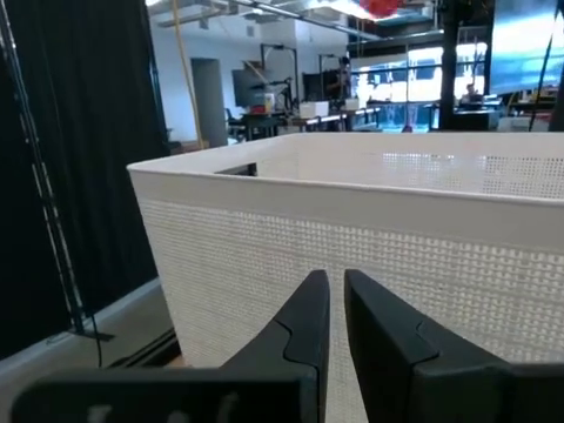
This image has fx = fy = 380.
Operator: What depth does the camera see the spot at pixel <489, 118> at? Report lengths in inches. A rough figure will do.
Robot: 42 inches.
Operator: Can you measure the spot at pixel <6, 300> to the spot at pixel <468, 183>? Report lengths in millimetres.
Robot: 1850 millimetres.
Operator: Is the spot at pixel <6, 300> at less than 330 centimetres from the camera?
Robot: Yep.
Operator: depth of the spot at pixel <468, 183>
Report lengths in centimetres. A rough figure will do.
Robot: 42 centimetres.
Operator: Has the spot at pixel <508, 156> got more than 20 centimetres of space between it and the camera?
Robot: Yep.
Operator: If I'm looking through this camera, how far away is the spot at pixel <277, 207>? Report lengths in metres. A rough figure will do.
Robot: 0.25 metres.
